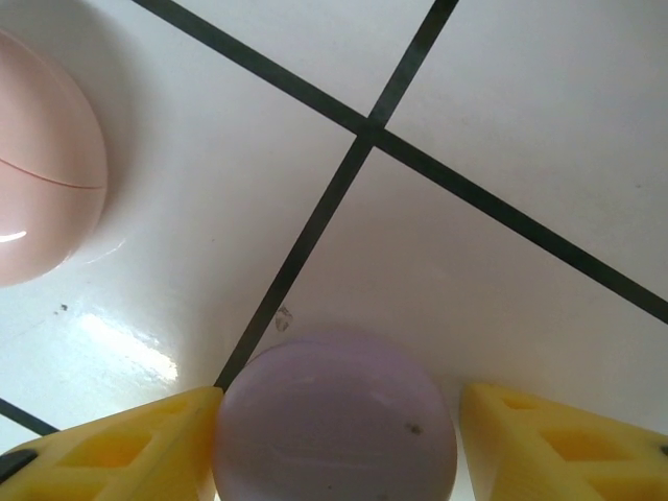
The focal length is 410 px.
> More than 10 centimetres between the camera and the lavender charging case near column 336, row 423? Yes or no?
No.
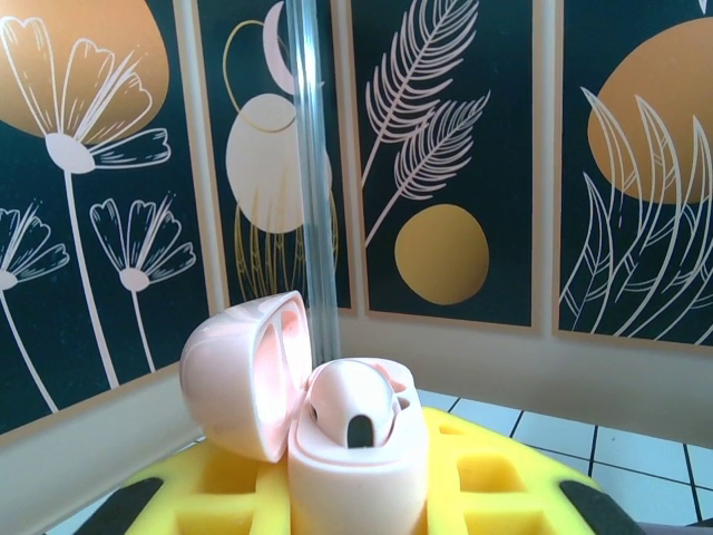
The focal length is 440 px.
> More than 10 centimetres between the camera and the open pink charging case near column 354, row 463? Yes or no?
No.
